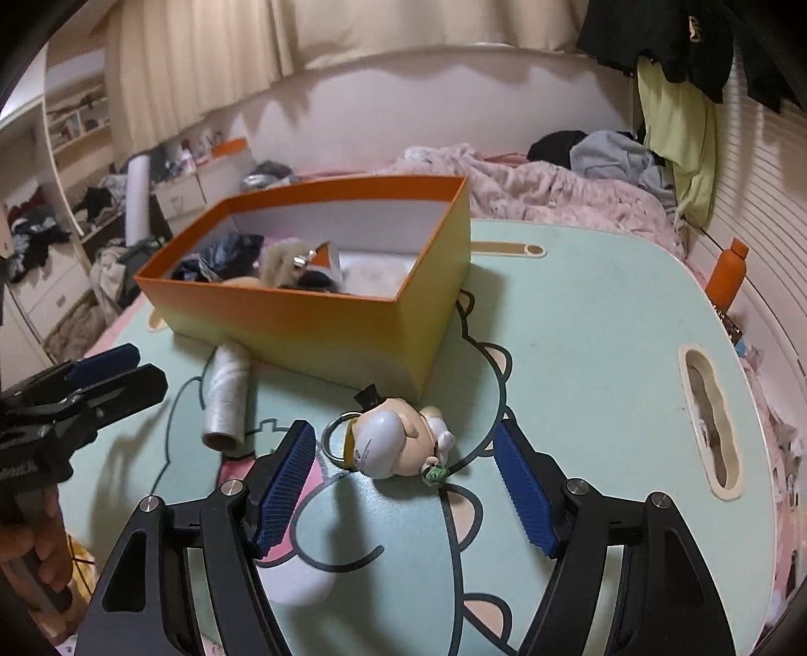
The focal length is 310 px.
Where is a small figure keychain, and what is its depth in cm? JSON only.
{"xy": [391, 438], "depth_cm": 10.9}
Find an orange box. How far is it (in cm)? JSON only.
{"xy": [357, 342], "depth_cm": 12.8}
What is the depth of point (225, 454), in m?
0.14
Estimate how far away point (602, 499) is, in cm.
6.2
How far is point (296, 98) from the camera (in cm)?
106.8
